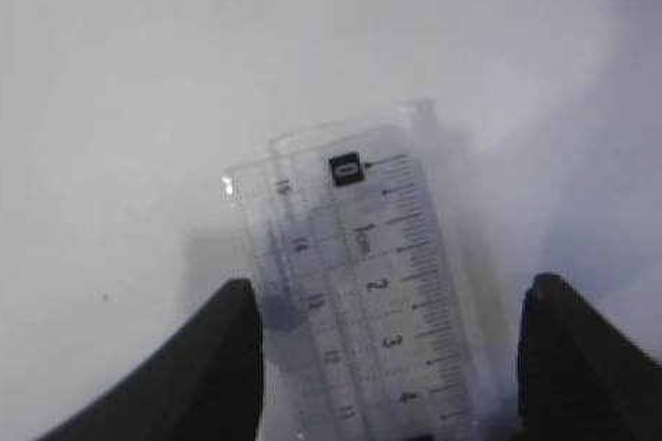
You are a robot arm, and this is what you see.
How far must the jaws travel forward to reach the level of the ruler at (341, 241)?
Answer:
0.010 m
